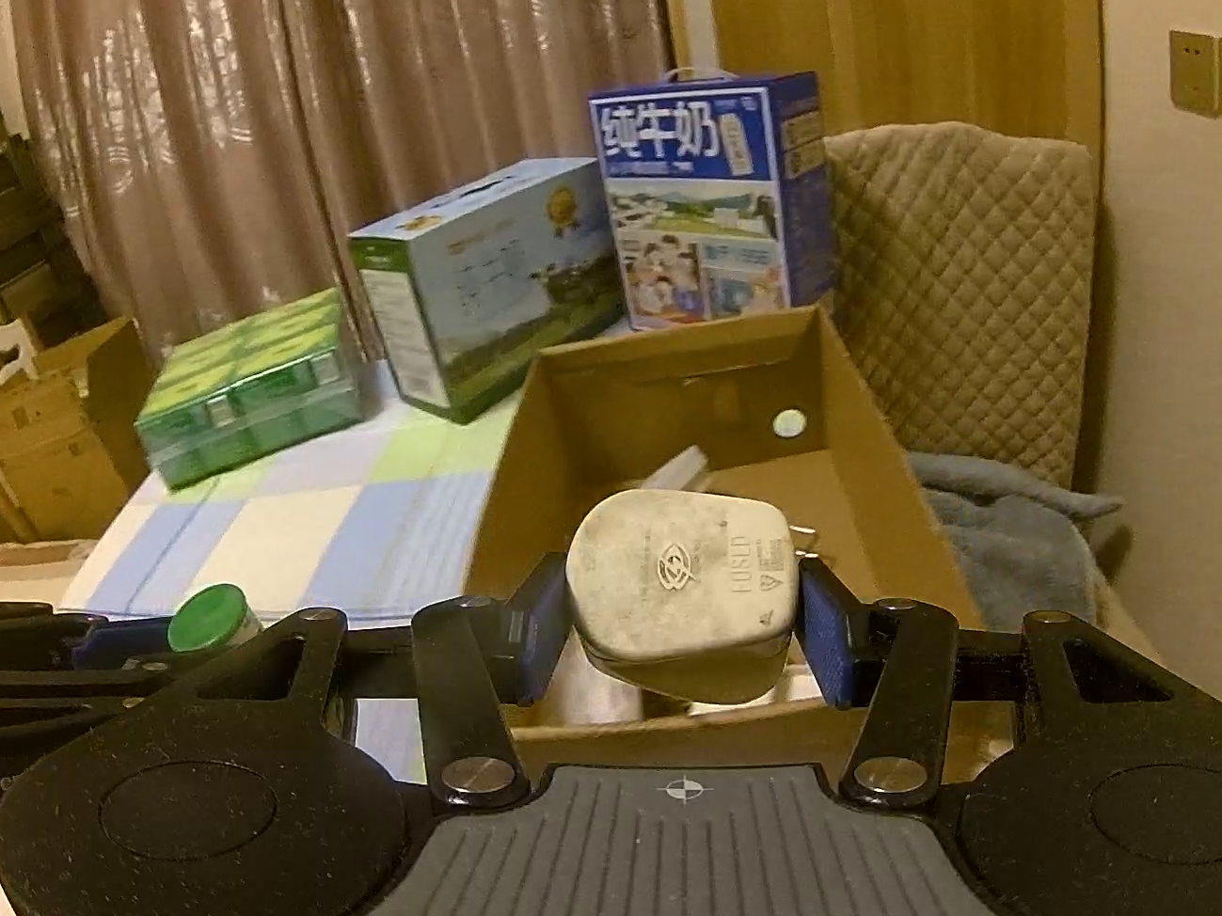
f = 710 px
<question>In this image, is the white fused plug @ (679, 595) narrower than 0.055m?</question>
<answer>yes</answer>
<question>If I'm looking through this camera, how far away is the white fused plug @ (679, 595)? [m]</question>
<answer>0.128m</answer>
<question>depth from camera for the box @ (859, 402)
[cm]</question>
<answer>41.5cm</answer>
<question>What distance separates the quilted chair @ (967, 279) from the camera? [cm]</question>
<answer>78.3cm</answer>
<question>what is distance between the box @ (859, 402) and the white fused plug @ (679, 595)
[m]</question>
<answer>0.308m</answer>
